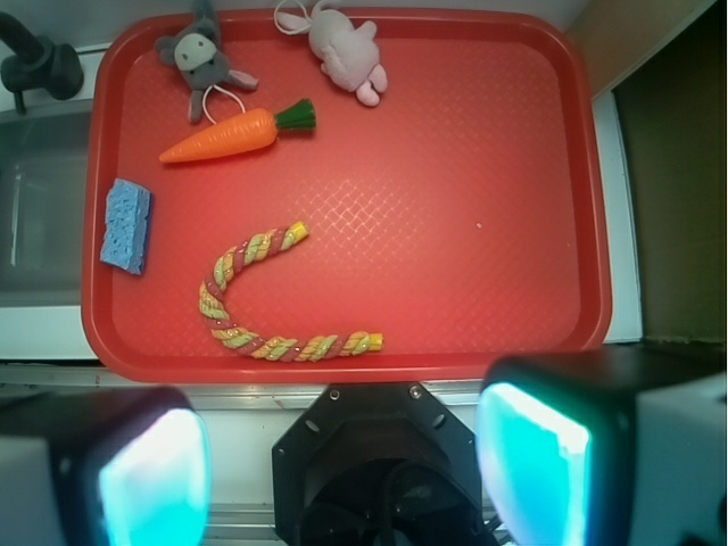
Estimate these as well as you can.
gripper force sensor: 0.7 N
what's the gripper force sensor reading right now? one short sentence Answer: the gripper force sensor reads 0.7 N.
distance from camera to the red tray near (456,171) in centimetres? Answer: 30.3 centimeters
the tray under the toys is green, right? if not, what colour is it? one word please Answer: red
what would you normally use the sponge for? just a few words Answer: wiping and washing things
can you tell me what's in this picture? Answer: a tray seen from above holds two small plush toys, a toy carrot, a blue sponge and a curved striped rope-like toy.
